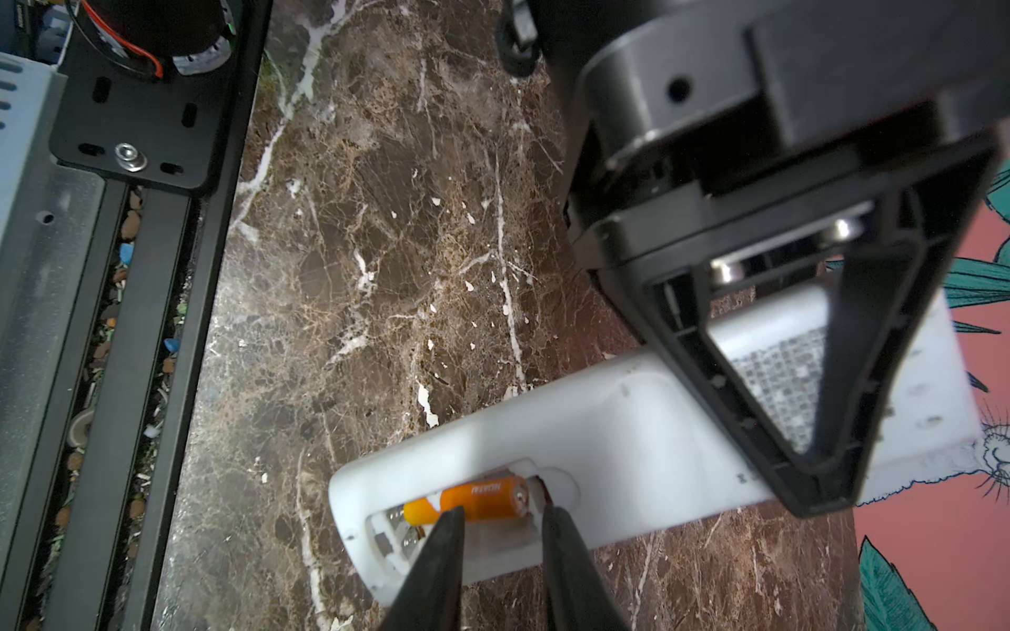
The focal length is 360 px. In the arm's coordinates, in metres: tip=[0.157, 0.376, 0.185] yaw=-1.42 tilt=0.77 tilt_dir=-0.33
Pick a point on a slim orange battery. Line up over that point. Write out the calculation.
Slim orange battery: at (492, 498)
Going straight down, the gripper lands at: (480, 516)
Offset right in the image ≈ 0.004 m
Offset up in the image ≈ 0.004 m
Image right, in the arm's axes = (cos(yaw), sin(yaw)) = (cos(-1.42), sin(-1.42)) = (0.150, -0.989)
Image up, in the arm's axes = (-sin(yaw), cos(yaw)) = (0.989, 0.150)
Move = offset right × image right + offset up × image up = 0.004 × (0.150, -0.989) + 0.004 × (0.989, 0.150) = (0.005, -0.003) m
New position = tip + move = (0.157, 0.376) + (0.005, -0.003) = (0.162, 0.373) m
Length of the move = √(0.005² + (-0.003)²) = 0.006 m
Lined up before moving (within 0.02 m)? 0.006 < 0.02, so yes
